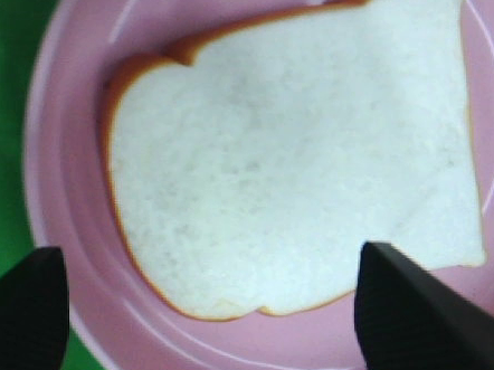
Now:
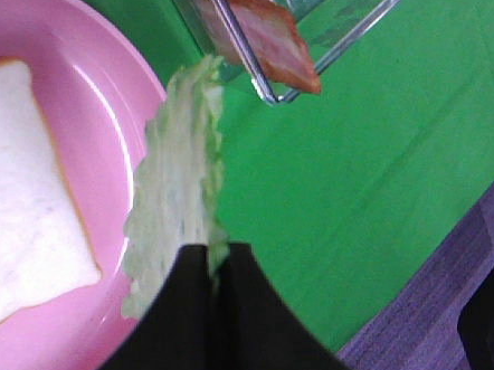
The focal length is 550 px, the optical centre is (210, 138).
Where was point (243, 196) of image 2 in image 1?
out of view
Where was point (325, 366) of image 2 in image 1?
on the gripper
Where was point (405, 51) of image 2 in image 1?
out of view
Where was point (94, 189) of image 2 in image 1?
[479, 156]
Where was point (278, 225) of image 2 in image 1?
out of view
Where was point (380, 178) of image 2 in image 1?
out of view
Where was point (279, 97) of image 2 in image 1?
out of view
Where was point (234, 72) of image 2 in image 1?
out of view
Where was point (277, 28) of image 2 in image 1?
out of view
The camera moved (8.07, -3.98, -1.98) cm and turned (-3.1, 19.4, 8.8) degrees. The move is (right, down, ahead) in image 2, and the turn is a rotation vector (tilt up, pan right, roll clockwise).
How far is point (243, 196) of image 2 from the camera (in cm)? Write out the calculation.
In image 1: out of view, so can't triangulate
Depth ≈ 32.1 cm
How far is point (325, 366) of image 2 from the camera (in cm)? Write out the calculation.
In image 1: it moves with the camera, so can't triangulate
Depth ≈ 7.3 cm
